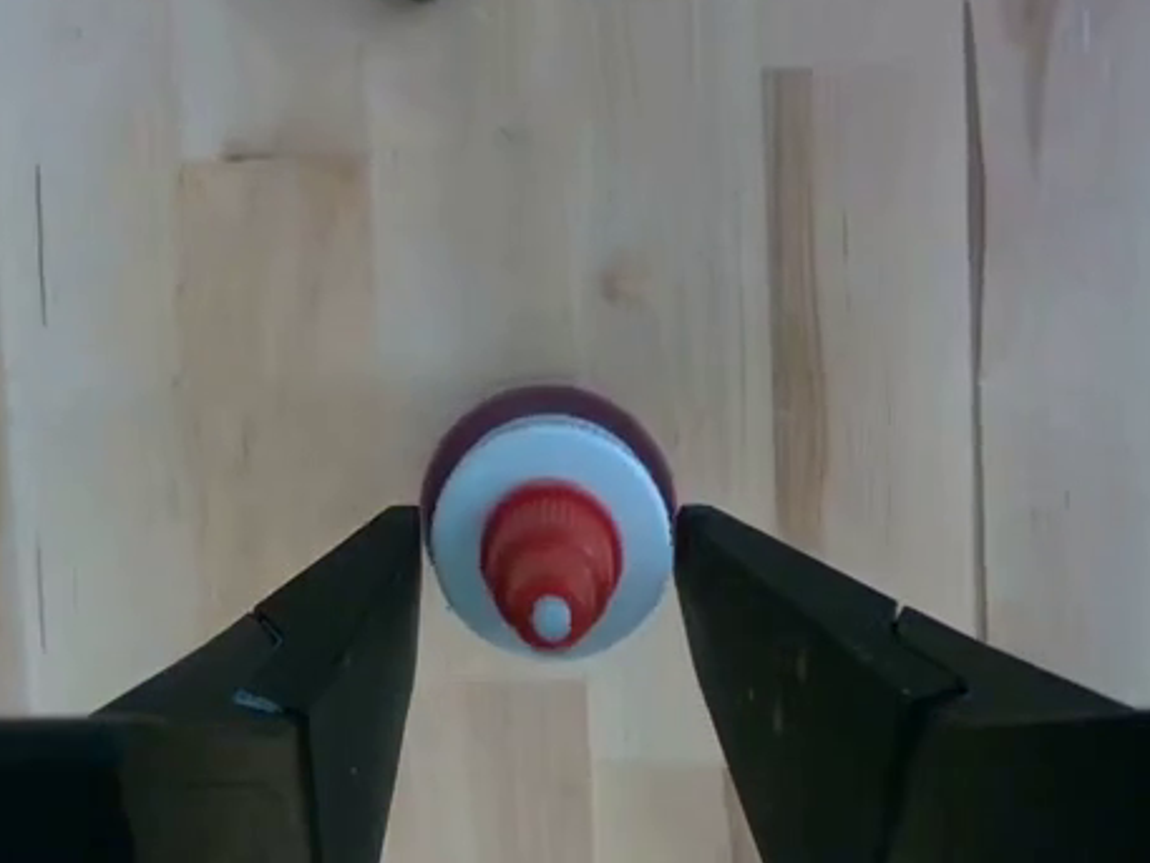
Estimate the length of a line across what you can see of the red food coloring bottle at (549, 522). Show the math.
Real size ~ 2.7 cm
Endpoints: (426, 522), (670, 522)
Size in the image = 670 - 426 = 244 px
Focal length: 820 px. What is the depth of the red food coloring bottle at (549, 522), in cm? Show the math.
Distance = focal length * real size / size in the image = 820 * 2.7 / 244 = 9.1 cm
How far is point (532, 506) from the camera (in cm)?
8.7
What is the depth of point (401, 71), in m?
0.183
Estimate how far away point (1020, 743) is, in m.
0.052
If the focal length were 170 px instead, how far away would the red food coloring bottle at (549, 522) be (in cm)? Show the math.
Distance = focal length * real size / size in the image = 170 * 2.7 / 244 = 1.9 cm
